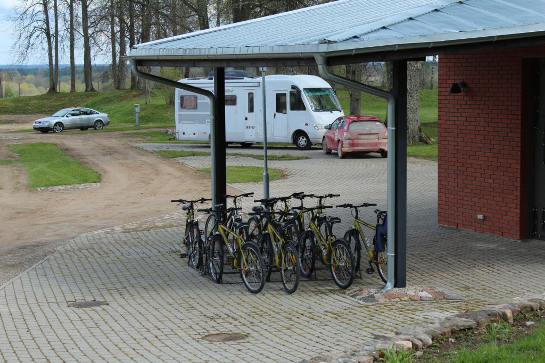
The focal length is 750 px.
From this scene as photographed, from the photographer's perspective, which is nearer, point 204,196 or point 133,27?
point 204,196

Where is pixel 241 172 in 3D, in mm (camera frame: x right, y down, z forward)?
(-936, -260, 23078)

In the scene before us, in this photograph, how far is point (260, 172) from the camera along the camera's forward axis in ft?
76.5

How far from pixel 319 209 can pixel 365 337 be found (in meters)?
3.08

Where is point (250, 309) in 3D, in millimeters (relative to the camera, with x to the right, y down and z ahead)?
(-252, 1462, 8602)

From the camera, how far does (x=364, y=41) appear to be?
8086 mm

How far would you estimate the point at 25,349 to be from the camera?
23.6 ft

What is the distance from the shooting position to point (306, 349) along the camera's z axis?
6.95 metres

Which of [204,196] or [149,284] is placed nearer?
[149,284]

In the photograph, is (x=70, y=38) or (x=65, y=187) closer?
(x=65, y=187)

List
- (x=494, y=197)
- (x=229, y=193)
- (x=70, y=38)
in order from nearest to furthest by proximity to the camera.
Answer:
1. (x=494, y=197)
2. (x=229, y=193)
3. (x=70, y=38)

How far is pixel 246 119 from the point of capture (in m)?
31.5

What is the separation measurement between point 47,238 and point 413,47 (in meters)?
8.43

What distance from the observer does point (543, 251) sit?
1134cm

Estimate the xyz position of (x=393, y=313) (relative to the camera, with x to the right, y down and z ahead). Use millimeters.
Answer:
(1296, 1419, 8109)

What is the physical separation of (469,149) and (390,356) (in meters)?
7.37

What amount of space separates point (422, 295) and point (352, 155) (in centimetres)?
1950

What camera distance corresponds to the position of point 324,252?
9602 mm

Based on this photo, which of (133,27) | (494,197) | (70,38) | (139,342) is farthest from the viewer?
(70,38)

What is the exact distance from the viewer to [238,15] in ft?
107

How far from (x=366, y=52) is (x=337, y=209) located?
28.4ft

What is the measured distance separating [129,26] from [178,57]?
39.0 m

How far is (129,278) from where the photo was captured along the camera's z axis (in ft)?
33.9
